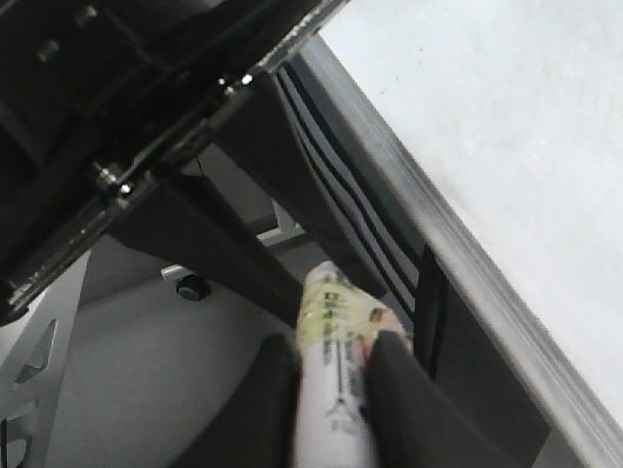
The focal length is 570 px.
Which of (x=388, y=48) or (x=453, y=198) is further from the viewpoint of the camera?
(x=388, y=48)

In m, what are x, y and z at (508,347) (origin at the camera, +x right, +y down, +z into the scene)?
(0.082, 0.047, 0.239)

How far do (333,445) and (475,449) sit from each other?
0.073 feet

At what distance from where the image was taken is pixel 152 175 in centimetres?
15.4

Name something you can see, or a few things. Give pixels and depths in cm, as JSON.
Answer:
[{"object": "pen", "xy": [332, 412], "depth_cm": 9.3}, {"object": "whiteboard", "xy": [564, 106], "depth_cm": 24.5}]

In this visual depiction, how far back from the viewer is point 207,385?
49.30 inches

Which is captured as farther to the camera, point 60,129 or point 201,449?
point 60,129

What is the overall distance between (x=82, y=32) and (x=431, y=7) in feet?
0.753

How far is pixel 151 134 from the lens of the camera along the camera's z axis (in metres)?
0.153

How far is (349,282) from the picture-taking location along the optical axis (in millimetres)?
158

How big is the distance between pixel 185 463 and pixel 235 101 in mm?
101

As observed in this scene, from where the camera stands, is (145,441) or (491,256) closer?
(491,256)

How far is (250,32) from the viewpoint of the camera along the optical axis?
0.497ft

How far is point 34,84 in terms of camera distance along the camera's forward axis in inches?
5.71

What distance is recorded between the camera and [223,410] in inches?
3.33

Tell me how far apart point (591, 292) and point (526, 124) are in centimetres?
8.2

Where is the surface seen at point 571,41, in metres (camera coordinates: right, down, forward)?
(0.114, -0.084, 0.248)

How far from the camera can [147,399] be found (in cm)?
125.6
